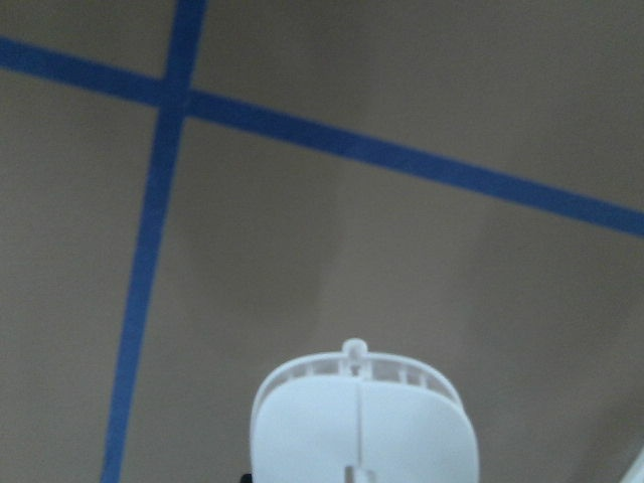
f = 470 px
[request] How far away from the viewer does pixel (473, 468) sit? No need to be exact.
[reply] 0.14 metres.
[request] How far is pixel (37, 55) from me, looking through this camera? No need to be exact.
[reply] 0.17 metres.
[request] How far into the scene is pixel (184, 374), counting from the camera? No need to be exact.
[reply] 0.23 metres.
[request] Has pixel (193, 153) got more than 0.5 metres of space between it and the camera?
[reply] No.
